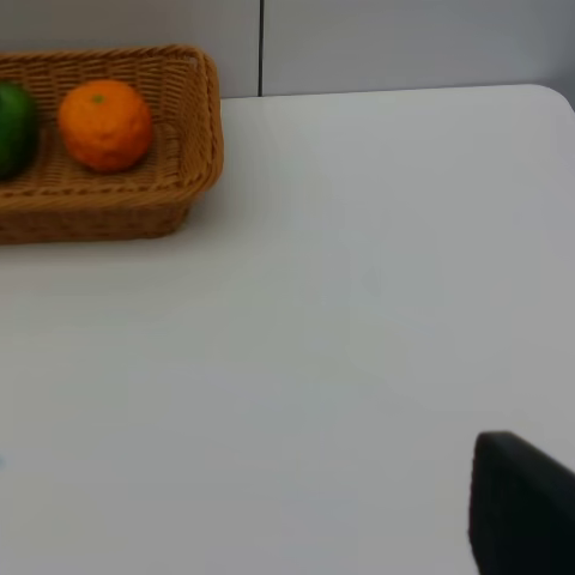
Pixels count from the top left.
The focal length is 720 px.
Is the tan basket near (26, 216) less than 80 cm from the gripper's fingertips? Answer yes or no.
yes
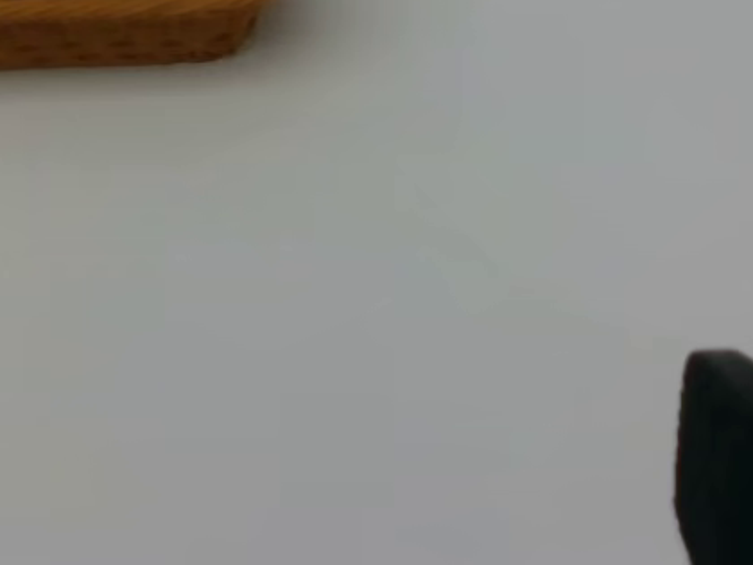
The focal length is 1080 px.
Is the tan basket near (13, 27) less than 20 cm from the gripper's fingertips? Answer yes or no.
no
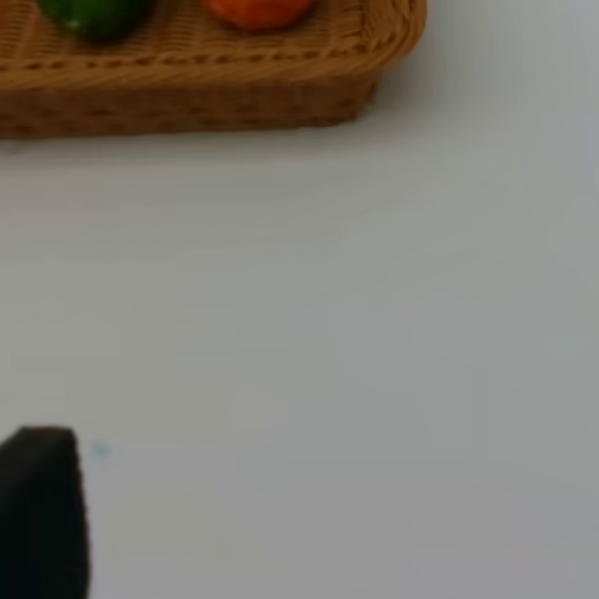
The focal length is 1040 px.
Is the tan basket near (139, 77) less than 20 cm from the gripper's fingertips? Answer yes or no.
no
